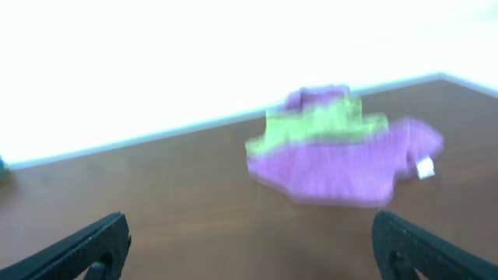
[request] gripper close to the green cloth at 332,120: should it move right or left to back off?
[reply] left
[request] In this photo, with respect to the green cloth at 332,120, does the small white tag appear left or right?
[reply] right
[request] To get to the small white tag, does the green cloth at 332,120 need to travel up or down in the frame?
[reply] down
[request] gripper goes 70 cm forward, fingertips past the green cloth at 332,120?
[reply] yes
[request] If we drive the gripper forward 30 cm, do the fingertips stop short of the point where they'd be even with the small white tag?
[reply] no
